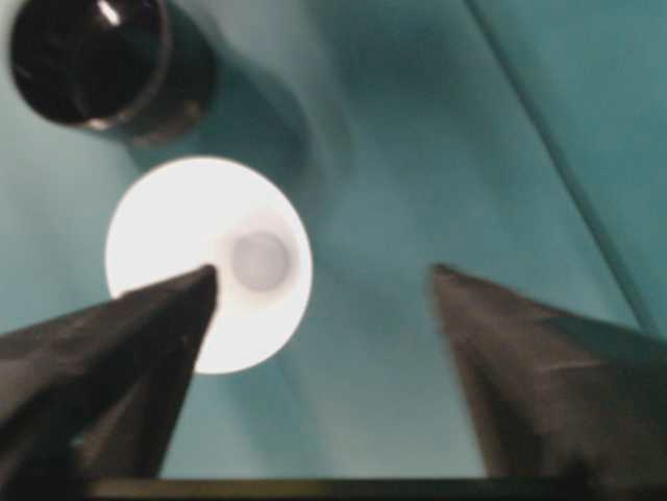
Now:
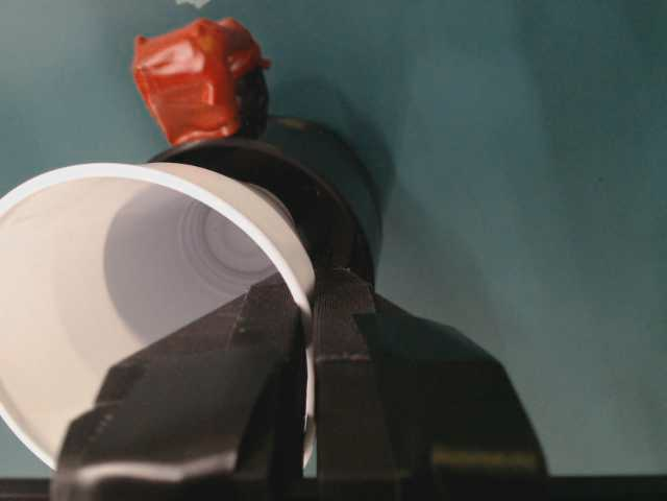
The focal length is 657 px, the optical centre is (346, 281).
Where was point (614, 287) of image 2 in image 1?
[395, 88]
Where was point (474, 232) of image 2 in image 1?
[287, 67]
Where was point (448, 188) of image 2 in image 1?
[264, 40]
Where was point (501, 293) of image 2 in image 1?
[316, 109]
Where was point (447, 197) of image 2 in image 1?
[264, 47]
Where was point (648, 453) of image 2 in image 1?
[464, 224]
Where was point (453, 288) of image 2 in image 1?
[281, 111]
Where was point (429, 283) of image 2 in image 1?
[264, 111]
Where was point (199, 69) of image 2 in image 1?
out of view
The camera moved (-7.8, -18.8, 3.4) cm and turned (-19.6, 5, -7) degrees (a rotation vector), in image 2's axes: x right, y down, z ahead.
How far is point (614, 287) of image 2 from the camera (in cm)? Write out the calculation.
Match in image 1: (395, 88)
Lens distortion: small
With the camera's turn undone = (395, 88) rotated by (19.6, -5, 7) degrees = (384, -188)
Disparity in y = -188 - 287 = -475 px
Pixels from centre = -188 - 281 = -469 px
Depth = (focal length * move down - pixels from centre * move ahead) / disparity = (657 * (-18.8) - (-469) * 3.4) / (-475) = (-12351.6 - (-1594.6)) / (-475) = -10757 / (-475) = 22.6 cm
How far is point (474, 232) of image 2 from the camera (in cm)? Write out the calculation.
Match in image 1: (287, 67)
Lens distortion: small
With the camera's turn undone = (287, 67) rotated by (19.6, -5, 7) degrees = (258, -241)
Disparity in y = -241 - 232 = -473 px
Pixels from centre = -241 - 281 = -522 px
Depth = (focal length * move down - pixels from centre * move ahead) / disparity = (657 * (-18.8) - (-522) * 3.4) / (-473) = (-12351.6 - (-1774.8)) / (-473) = -10576.8 / (-473) = 22.4 cm
